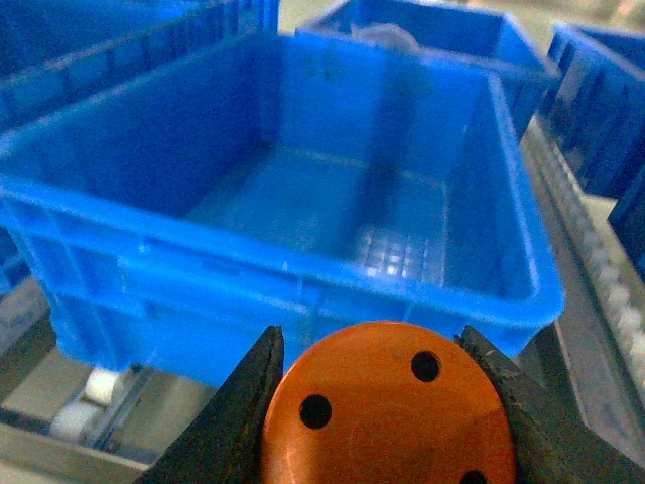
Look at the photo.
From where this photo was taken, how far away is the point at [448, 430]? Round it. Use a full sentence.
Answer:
The estimated depth of the point at [448, 430] from the camera is 3in.
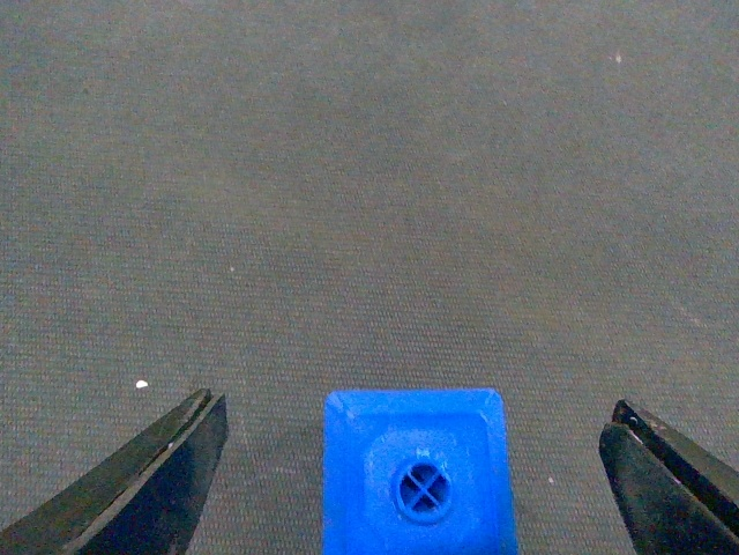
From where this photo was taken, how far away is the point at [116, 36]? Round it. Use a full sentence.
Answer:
The estimated depth of the point at [116, 36] from the camera is 10in.
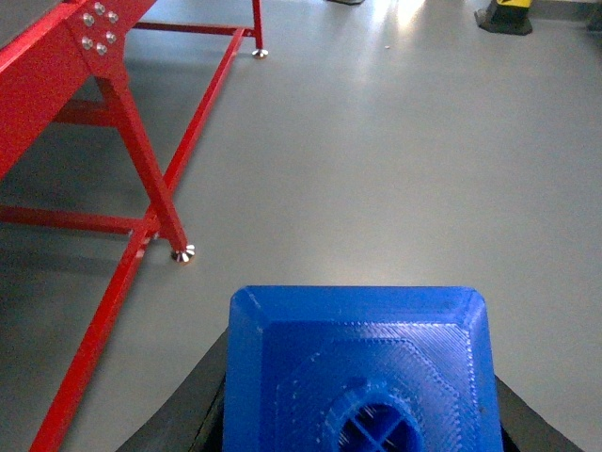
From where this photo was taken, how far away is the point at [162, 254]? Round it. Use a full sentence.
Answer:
The estimated depth of the point at [162, 254] from the camera is 50in.
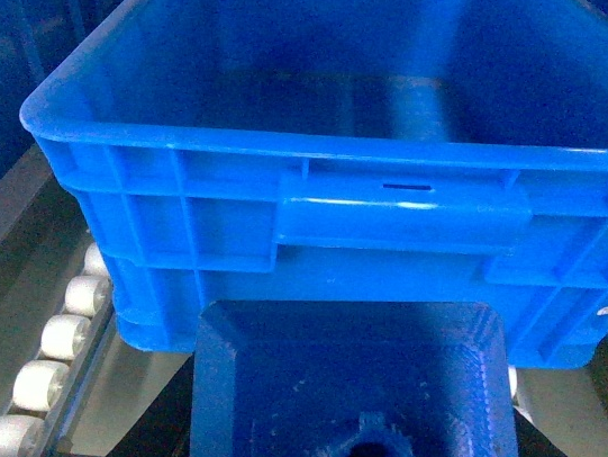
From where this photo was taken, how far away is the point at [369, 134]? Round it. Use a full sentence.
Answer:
The estimated depth of the point at [369, 134] from the camera is 20in.
